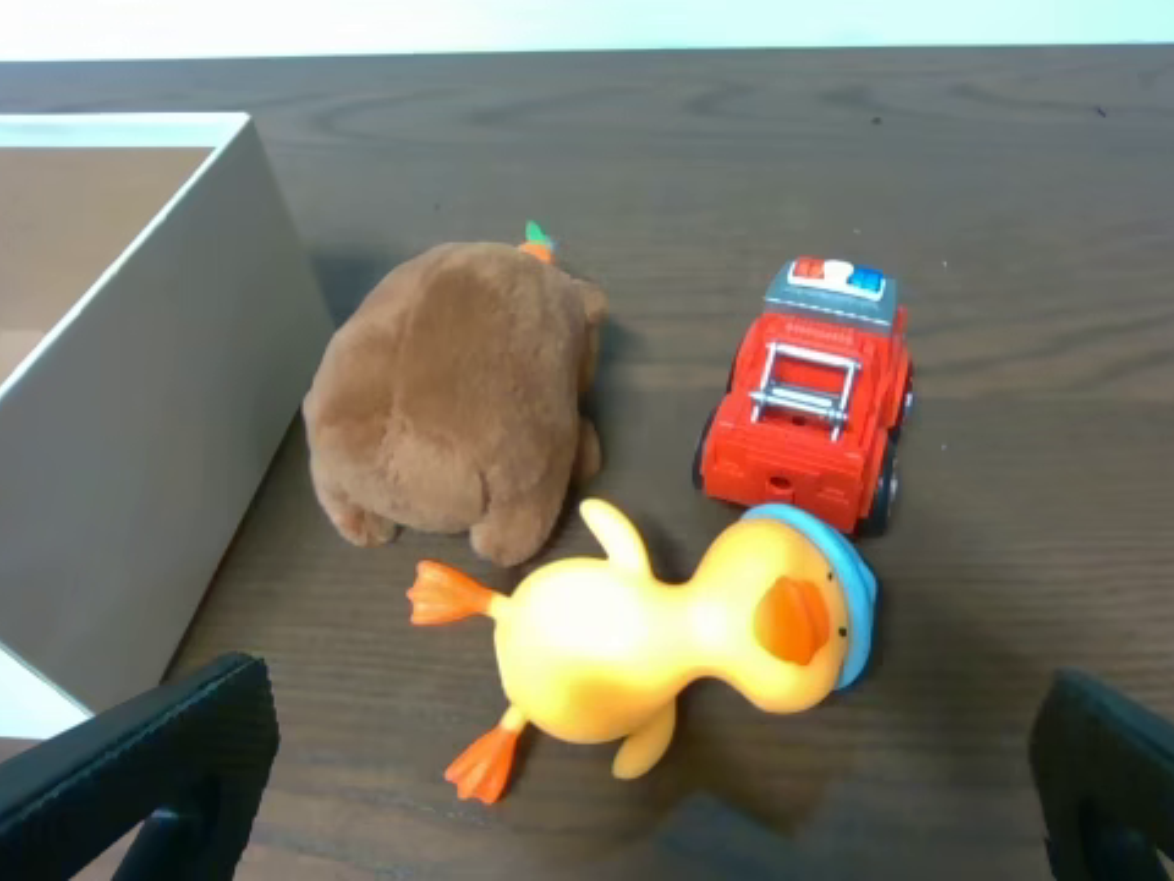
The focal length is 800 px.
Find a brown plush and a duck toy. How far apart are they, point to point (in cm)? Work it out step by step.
Brown plush: at (448, 436), depth ~ 23.1 cm
Duck toy: at (612, 635), depth ~ 20.2 cm
Difference in the image plane ~ 7.0 cm
Depth difference = 23.1 - 20.2 = 2.9 cm
Straight-line distance = sqrt(difference in the image plane**2 + depth difference**2) = sqrt(7.0**2 + 2.9**2) = 7.6 cm
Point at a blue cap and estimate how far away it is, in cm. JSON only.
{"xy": [857, 583], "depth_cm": 21.1}
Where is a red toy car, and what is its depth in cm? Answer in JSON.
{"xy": [798, 449], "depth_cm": 23.2}
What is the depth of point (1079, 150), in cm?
43.6
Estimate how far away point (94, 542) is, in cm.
21.2
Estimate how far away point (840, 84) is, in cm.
50.2
